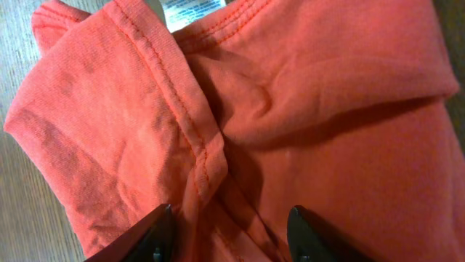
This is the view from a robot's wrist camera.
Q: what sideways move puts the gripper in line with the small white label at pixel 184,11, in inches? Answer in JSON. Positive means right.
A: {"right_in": -0.9}
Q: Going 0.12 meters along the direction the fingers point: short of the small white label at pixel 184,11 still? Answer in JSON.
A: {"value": false}
